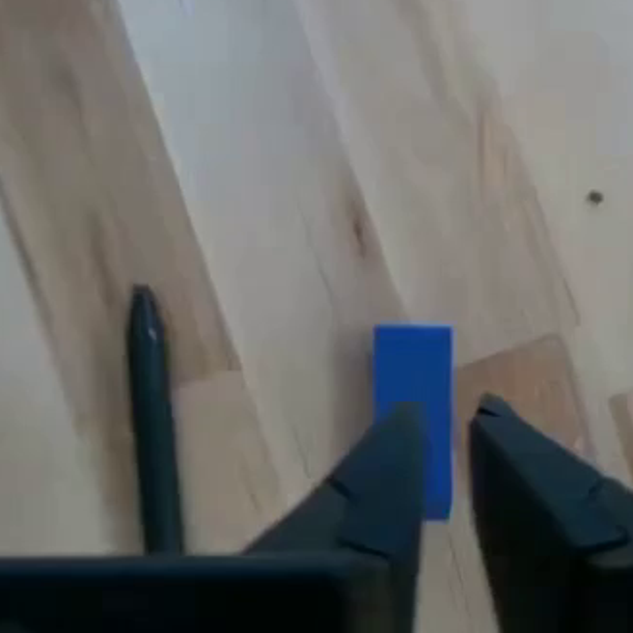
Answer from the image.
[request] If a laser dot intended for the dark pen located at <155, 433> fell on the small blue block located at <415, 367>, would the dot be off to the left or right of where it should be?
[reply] right
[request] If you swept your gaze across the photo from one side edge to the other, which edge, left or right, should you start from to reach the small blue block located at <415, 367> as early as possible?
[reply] right
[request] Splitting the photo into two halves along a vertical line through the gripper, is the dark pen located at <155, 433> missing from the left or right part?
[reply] right
